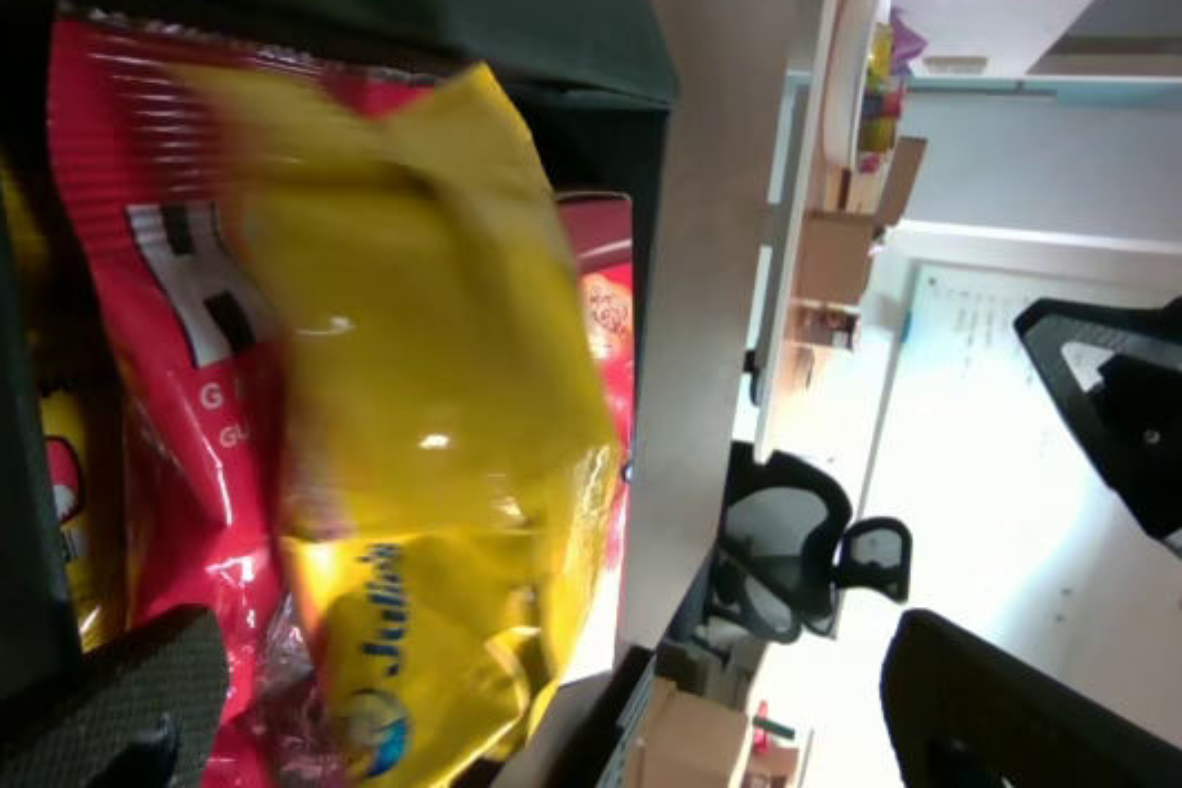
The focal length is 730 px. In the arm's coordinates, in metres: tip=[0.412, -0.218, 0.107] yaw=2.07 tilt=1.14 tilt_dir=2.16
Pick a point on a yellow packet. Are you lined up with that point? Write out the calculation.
Yellow packet: at (455, 450)
Spot straight below the gripper: (342, 579)
Gap right in the image ~ 0.017 m
Gap up in the image ~ 0.016 m
Image right, in the arm's axes = (cos(yaw), sin(yaw)) = (cos(2.07), sin(2.07)) = (-0.479, 0.878)
Image up, in the arm's axes = (-sin(yaw), cos(yaw)) = (-0.878, -0.479)
Move = gap right * image right + gap up * image up = 0.017 * (-0.479, 0.878) + 0.016 * (-0.878, -0.479) = (-0.022, 0.007) m
New position = tip + move = (0.412, -0.218) + (-0.022, 0.007) = (0.390, -0.211) m
Distance to move = sqrt((-0.022)**2 + 0.007**2) = 0.023 m
Lined up (within 0.02 m)? 0.023 >= 0.02, so no
